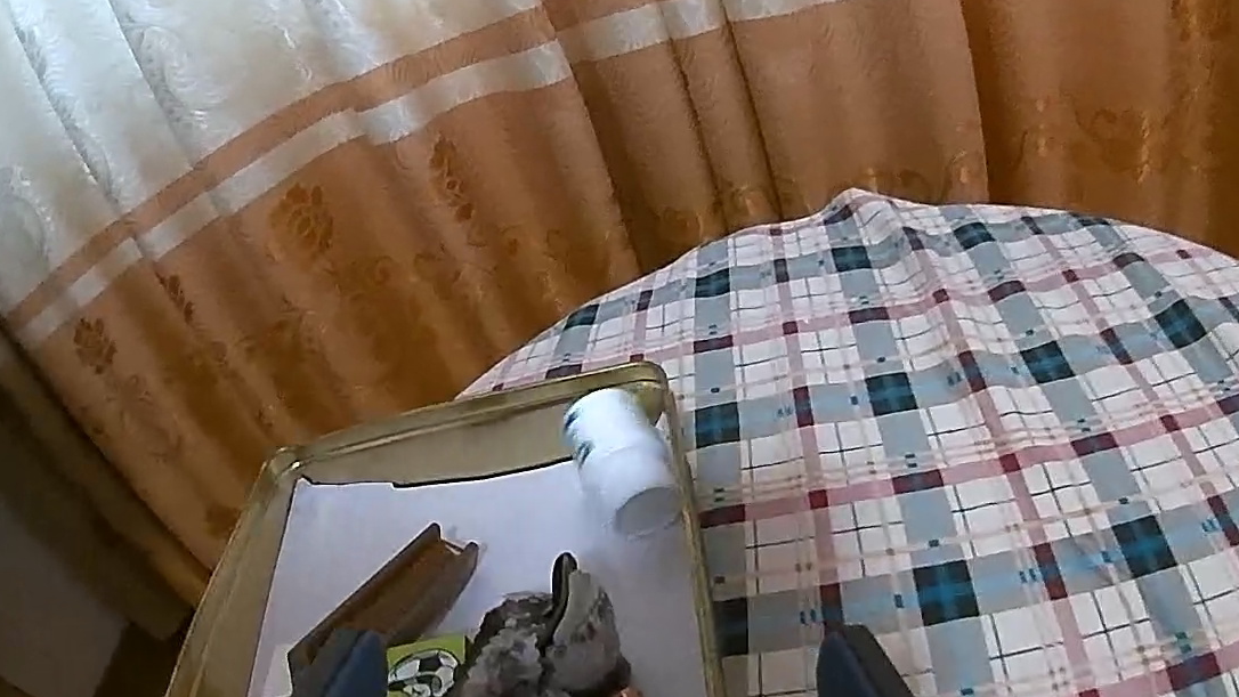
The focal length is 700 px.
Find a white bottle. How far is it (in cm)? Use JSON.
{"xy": [621, 454], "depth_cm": 27.5}
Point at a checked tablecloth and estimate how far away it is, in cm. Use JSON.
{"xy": [1106, 575], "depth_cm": 19.6}
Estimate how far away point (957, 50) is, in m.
0.42
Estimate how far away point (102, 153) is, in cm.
55.9
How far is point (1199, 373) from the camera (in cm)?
22.9
